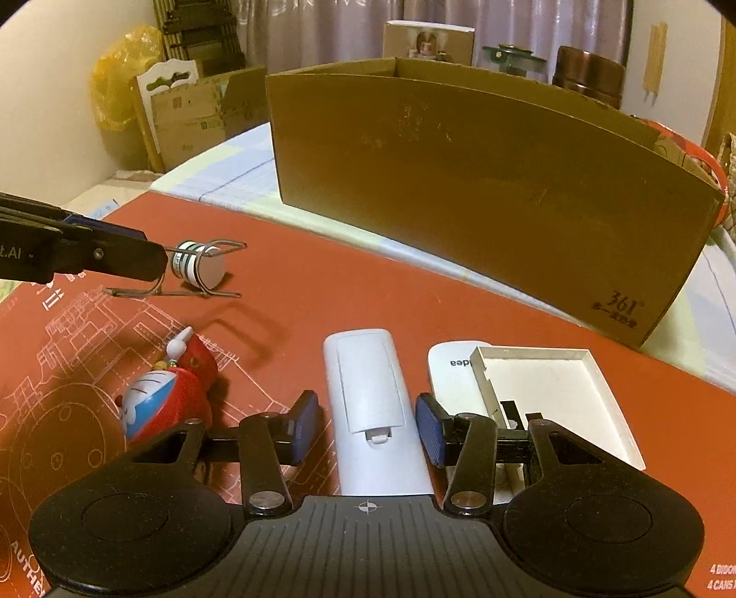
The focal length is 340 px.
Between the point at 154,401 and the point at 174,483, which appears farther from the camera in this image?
the point at 154,401

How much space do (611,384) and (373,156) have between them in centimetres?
22.0

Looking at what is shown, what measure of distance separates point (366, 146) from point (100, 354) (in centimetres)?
23.8

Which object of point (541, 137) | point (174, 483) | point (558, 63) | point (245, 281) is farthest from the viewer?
point (558, 63)

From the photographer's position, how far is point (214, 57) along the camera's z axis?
50.37 inches

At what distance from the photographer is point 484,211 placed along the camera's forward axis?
0.205 meters

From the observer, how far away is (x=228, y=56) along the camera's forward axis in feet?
4.448

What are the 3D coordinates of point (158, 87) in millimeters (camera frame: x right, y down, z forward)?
(-846, -937, 966)

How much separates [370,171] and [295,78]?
0.097 m

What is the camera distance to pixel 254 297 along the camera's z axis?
22.6 centimetres

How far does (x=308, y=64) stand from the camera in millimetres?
1306

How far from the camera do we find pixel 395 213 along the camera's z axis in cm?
24.9

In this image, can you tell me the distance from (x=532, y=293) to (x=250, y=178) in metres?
0.322

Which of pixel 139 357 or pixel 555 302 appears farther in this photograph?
pixel 555 302

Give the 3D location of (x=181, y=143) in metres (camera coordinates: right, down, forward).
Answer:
(-0.678, -0.641, 1.014)

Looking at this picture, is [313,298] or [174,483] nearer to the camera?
[174,483]

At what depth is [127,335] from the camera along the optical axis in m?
0.199

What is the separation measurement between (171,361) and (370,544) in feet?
0.448

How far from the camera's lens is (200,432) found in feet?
0.262

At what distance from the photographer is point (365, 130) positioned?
8.34 inches

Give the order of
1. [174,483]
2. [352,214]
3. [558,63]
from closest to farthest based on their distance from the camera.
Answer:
[174,483]
[352,214]
[558,63]

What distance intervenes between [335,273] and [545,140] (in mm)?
164

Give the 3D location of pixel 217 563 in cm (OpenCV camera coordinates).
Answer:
(-2.3, 3.8, 3.9)
